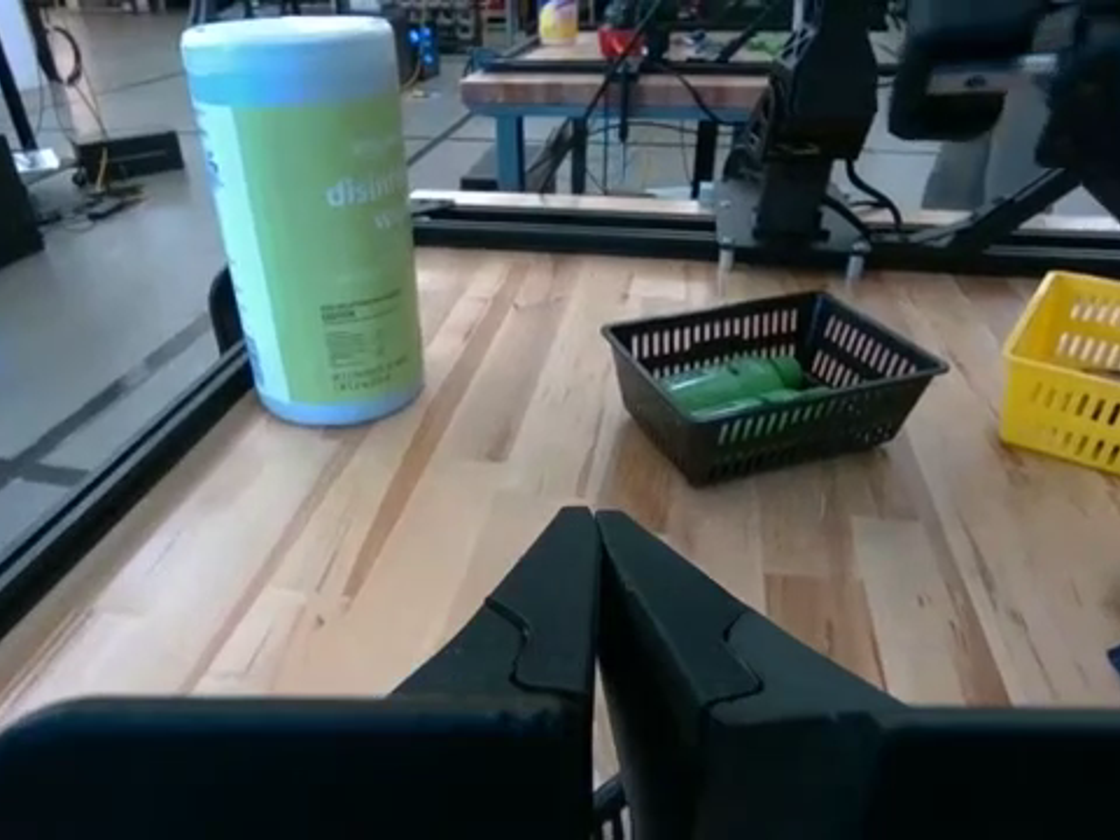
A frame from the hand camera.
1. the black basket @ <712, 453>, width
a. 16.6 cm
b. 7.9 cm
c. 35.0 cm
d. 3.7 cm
a
